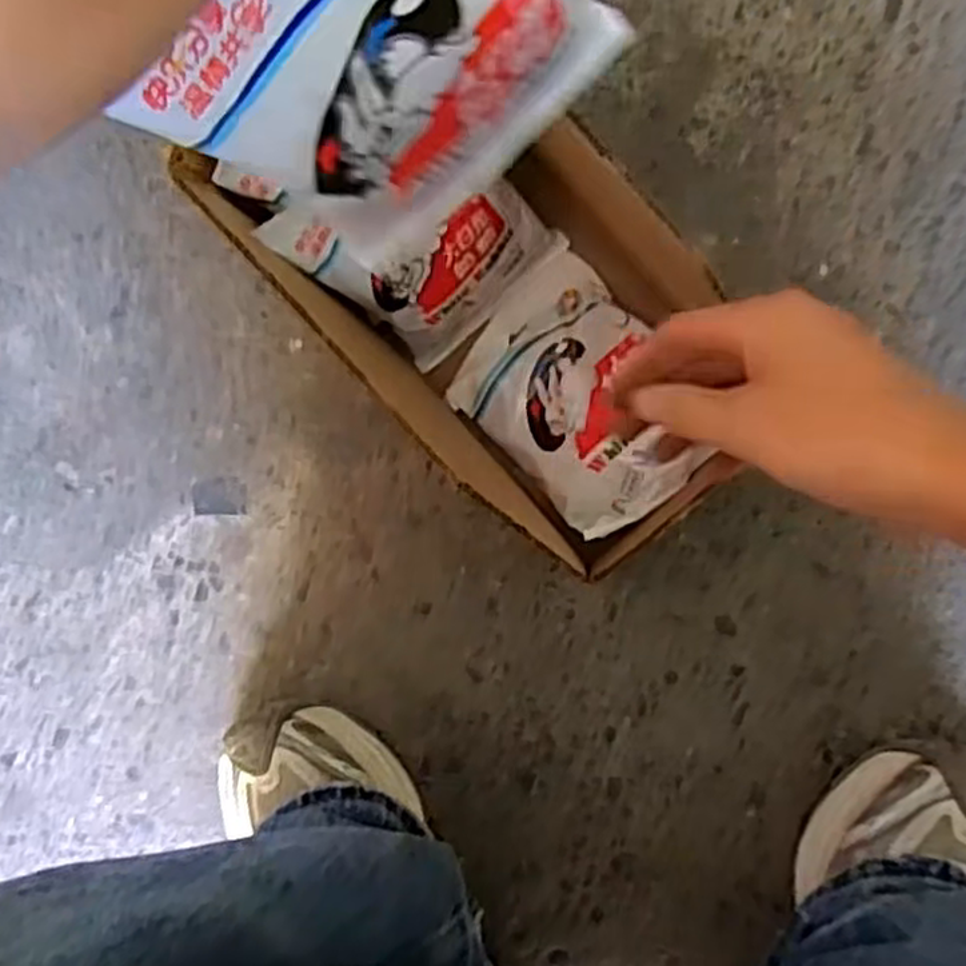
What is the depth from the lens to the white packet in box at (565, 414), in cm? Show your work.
Opposite edges: (499, 304), (681, 488)
Physical size across the line of sight ~ 15.4 cm
Size in the image = sqrt((681 - 499)**2 + (488 - 304)**2) = 259 px
Focal length ~ 930 px
Depth = focal length * physical size / size in the image = 930 * 15.4 / 259 = 55.3 cm
